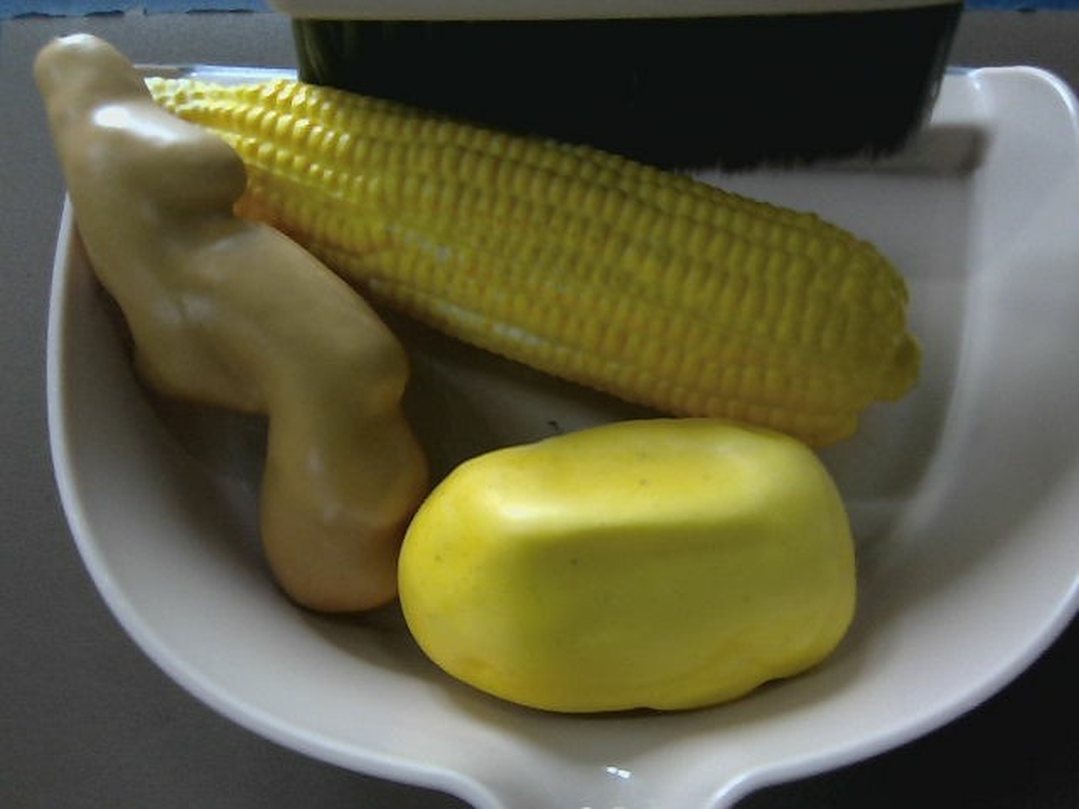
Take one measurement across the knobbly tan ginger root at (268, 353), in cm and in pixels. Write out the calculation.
Physical size ≈ 12.6 cm
Opposite edges: (62, 38), (397, 550)
Apparent size = √((397 - 62)² + (550 - 38)²) = 612 px
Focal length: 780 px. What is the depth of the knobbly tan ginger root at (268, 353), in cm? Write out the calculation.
Distance from the camera = focal length · physical size / apparent size = 780 · 12.6 / 612 = 16.1 cm
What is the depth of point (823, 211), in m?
0.21
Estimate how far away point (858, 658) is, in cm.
15.7
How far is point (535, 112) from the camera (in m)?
0.18
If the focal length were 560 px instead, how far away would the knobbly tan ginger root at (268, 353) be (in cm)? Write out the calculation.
Distance from the camera = focal length · physical size / apparent size = 560 · 12.6 / 612 = 11.5 cm
